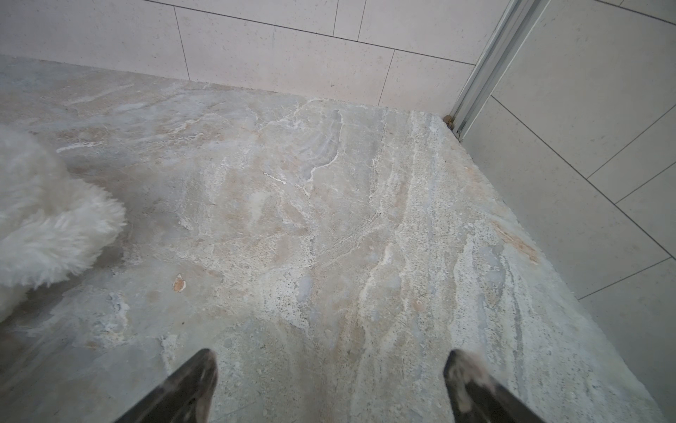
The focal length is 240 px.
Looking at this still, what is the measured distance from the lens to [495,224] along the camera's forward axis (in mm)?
265

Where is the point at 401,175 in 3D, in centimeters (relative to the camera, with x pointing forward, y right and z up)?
(28.9, 9.2, 5.9)

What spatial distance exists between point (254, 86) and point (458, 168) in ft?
1.089

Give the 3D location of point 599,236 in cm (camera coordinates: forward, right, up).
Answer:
(25.4, 29.3, -0.8)

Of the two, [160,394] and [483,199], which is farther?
[483,199]

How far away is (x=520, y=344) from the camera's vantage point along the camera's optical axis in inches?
7.16

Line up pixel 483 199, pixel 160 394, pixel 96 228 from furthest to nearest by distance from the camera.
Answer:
1. pixel 483 199
2. pixel 96 228
3. pixel 160 394

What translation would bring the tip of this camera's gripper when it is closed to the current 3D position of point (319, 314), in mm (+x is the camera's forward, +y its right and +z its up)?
(75, -3, -7)

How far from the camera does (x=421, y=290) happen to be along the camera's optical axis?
19.6cm

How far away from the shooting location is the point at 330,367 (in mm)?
150

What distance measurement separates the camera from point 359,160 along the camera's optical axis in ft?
0.964

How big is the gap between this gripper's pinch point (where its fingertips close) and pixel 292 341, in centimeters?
6.8

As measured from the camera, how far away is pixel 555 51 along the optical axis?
30.4 cm

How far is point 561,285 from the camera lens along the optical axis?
0.741 ft

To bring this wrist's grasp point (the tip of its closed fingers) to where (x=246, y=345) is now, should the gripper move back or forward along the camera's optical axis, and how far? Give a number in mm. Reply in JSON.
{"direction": "forward", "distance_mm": 55}

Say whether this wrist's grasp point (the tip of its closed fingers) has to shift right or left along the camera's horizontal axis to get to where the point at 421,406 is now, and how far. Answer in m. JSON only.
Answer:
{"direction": "right", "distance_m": 0.061}

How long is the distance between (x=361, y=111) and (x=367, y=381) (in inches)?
13.72

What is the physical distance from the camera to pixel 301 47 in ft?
1.155

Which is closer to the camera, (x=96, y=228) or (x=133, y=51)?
(x=96, y=228)

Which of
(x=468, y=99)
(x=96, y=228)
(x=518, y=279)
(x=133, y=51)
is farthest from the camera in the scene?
(x=468, y=99)

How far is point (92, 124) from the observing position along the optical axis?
250 mm

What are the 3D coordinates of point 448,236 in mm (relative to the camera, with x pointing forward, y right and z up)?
(240, 124, -9)

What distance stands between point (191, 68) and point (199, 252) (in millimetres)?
317

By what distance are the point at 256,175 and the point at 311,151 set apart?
0.250 feet

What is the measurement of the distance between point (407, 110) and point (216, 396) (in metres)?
0.438

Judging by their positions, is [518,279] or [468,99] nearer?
[518,279]

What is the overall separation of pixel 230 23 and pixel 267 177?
9.41 inches
